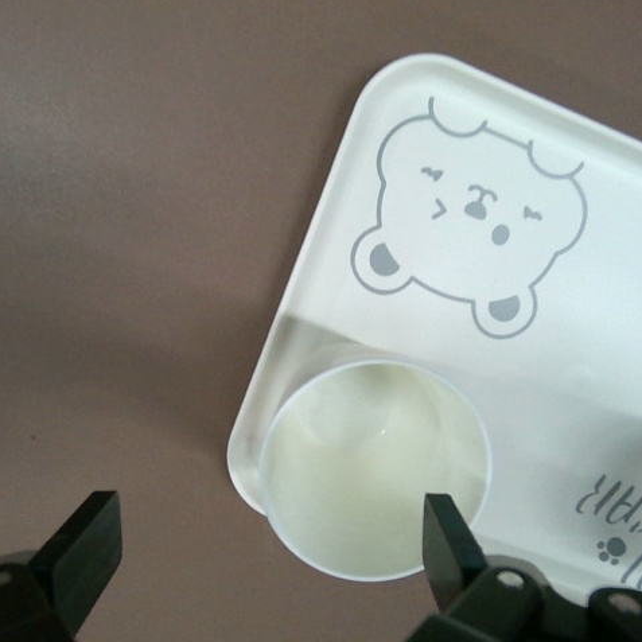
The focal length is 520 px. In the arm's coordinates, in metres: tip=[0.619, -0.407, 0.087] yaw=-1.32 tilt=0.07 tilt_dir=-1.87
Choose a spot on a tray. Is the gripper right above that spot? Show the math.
Tray: at (567, 299)
Where the gripper would land: (272, 495)
Gap right in the image ~ 0.142 m
Gap up in the image ~ 0.061 m
Image right, in the arm's axes = (cos(yaw), sin(yaw)) = (cos(-1.32), sin(-1.32)) = (0.248, -0.969)
Image up, in the arm's axes = (-sin(yaw), cos(yaw)) = (0.969, 0.248)
Move = gap right * image right + gap up * image up = 0.142 * (0.248, -0.969) + 0.061 * (0.969, 0.248) = (0.094, -0.122) m
Goal = tip + move = (0.619, -0.407) + (0.094, -0.122) = (0.713, -0.529) m
Length of the move = sqrt(0.094**2 + (-0.122)**2) = 0.154 m
Lined up (within 0.02 m)? 0.154 >= 0.02, so no
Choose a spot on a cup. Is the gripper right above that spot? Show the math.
Cup: at (370, 432)
Where the gripper would land: (272, 495)
Gap right in the image ~ 0.047 m
Gap up in the image ~ -0.001 m
Image right, in the arm's axes = (cos(yaw), sin(yaw)) = (cos(-1.32), sin(-1.32)) = (0.248, -0.969)
Image up, in the arm's axes = (-sin(yaw), cos(yaw)) = (0.969, 0.248)
Move = gap right * image right + gap up * image up = 0.047 * (0.248, -0.969) + (-0.001) * (0.969, 0.248) = (0.011, -0.046) m
Goal = tip + move = (0.619, -0.407) + (0.011, -0.046) = (0.630, -0.453) m
Length of the move = sqrt(0.011**2 + (-0.046)**2) = 0.047 m
Lined up (within 0.02 m)? 0.047 >= 0.02, so no
